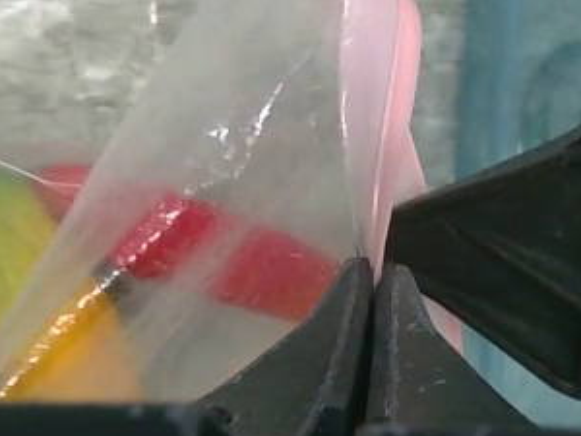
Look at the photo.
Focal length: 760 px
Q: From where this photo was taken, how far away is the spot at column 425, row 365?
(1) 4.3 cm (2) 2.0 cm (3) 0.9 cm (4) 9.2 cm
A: (4)
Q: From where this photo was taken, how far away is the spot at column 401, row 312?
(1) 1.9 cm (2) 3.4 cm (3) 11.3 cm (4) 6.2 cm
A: (3)
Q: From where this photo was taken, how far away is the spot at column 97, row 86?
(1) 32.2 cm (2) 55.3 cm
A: (1)
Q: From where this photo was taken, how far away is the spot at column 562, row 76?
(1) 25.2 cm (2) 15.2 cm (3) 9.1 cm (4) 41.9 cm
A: (4)
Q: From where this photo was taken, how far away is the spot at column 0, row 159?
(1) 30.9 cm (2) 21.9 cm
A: (1)
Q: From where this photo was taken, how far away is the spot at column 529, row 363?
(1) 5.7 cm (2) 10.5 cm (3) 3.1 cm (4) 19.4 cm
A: (4)
